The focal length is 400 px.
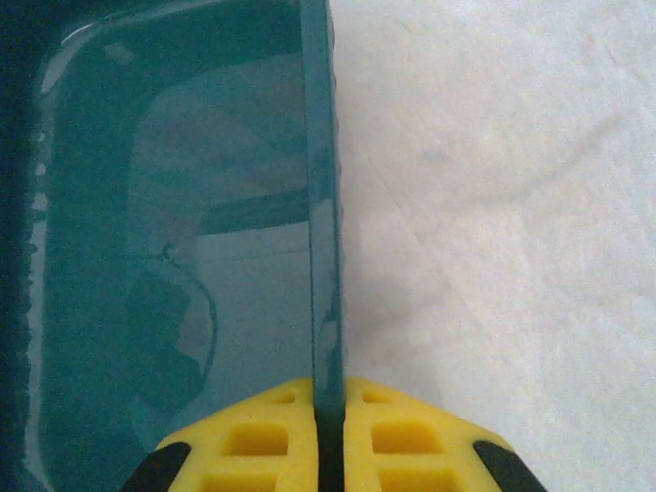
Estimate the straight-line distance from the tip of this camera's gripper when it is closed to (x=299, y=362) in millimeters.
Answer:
50

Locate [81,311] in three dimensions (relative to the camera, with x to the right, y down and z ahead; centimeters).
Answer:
(-10.1, 2.7, 16.7)

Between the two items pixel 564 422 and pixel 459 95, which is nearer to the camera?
pixel 564 422

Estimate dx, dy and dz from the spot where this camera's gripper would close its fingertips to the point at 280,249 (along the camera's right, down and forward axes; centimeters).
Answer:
(-1.7, -3.4, 5.6)

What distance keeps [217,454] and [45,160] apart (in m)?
0.17

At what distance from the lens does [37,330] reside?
169mm

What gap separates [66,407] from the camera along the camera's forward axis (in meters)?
0.16

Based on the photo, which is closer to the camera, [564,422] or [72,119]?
[564,422]

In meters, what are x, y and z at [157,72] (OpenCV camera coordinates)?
(-0.071, -0.075, 0.172)

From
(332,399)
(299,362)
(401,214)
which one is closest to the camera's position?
(332,399)

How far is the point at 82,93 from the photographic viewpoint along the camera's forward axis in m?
0.18

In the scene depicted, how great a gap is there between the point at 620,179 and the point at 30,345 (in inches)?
9.87

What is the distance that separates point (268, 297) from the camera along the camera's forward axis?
0.484ft

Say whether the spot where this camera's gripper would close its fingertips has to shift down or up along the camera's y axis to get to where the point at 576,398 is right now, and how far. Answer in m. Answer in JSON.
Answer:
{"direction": "down", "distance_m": 0.021}

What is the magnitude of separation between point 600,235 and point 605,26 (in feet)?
0.29

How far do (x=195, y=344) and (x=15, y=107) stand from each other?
135 millimetres

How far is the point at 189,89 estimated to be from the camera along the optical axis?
6.58 inches

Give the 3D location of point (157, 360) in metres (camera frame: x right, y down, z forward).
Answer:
(-0.065, 0.044, 0.156)

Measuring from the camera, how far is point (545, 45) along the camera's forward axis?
167mm

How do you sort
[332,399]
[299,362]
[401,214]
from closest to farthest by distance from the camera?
[332,399] → [299,362] → [401,214]

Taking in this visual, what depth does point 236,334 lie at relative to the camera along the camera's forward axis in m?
0.15

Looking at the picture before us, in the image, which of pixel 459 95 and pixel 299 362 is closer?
pixel 299 362

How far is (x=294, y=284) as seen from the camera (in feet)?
0.48

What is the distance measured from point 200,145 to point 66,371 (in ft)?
0.36

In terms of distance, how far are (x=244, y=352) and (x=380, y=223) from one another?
0.07 metres

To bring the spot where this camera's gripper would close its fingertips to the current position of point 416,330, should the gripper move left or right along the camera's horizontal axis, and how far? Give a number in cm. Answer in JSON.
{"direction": "right", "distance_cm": 3.5}

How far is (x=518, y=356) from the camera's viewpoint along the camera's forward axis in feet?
0.50
